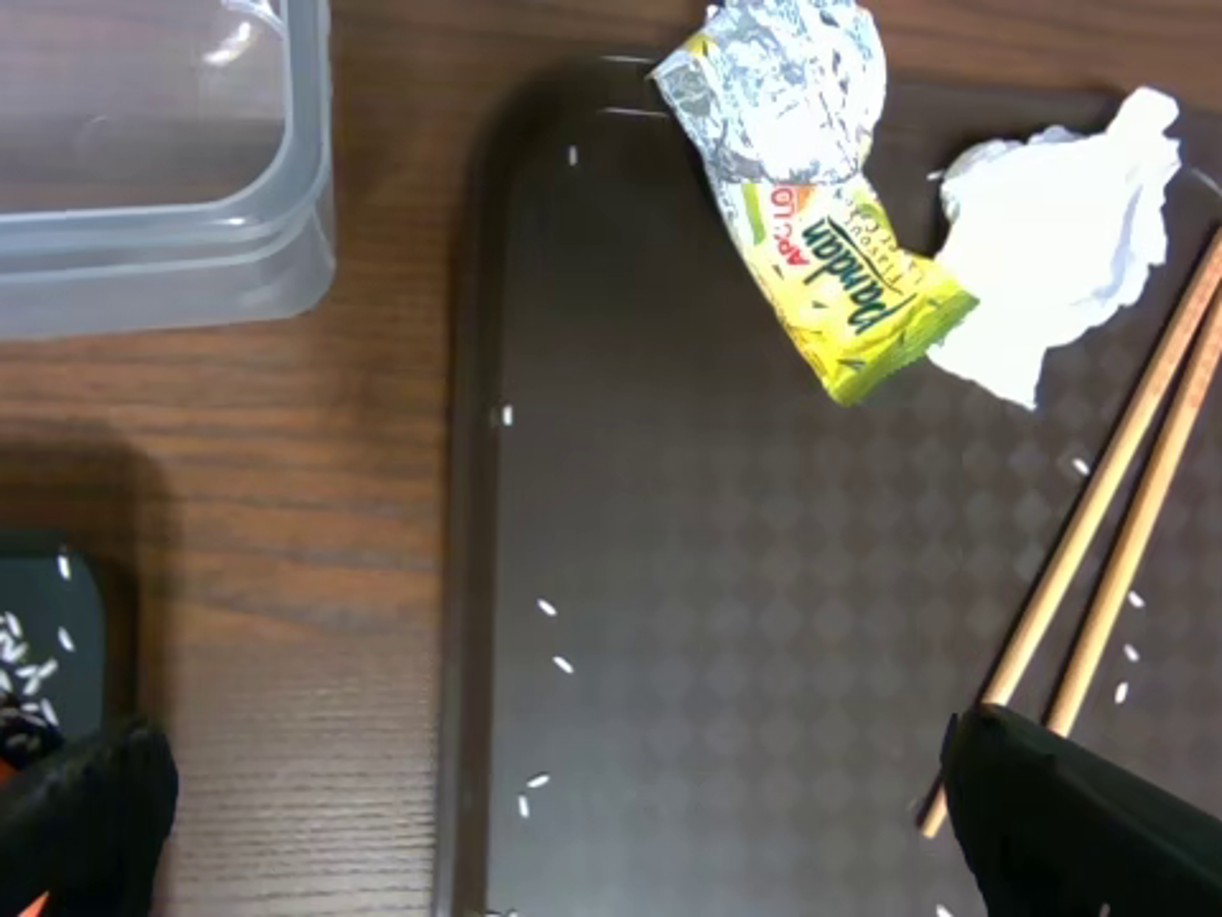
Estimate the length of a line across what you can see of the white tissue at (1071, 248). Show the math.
Real size ≈ 7.4 cm
Endpoints: (947, 240), (1163, 254)
Size in the image = √((1163 − 947)² + (254 − 240)²) = 216 px
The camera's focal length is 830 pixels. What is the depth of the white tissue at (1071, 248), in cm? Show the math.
Distance = focal length × real size / size in the image = 830 × 7.4 / 216 = 28.4 cm
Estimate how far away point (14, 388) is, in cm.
24.5
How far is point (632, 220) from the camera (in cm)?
27.1
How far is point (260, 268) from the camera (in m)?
0.21
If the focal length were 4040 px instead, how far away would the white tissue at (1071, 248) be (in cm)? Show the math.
Distance = focal length × real size / size in the image = 4040 × 7.4 / 216 = 138.4 cm
